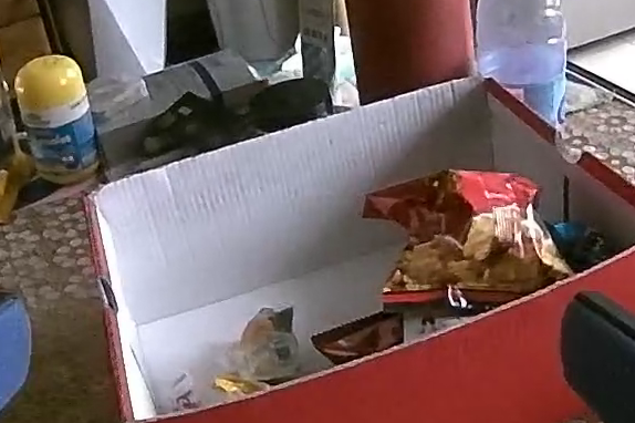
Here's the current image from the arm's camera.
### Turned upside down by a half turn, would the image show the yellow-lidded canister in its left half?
no

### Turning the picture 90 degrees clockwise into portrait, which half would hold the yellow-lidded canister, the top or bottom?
top

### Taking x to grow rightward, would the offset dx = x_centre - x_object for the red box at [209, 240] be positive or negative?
positive

